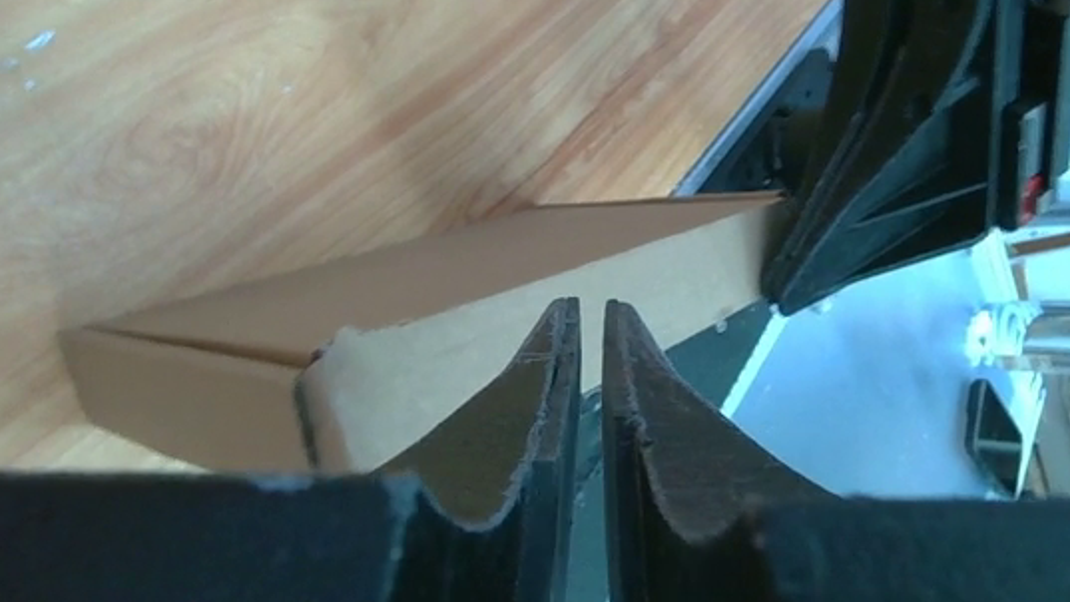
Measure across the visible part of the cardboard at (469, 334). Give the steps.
True size ≈ 20.3 cm
Endpoints: (107, 428), (763, 258)
Size in the image = sqrt((763 - 107)^2 + (428 - 258)^2) = 678 px
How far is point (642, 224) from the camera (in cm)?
28.0
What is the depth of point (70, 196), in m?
0.257
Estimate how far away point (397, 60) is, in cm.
34.9
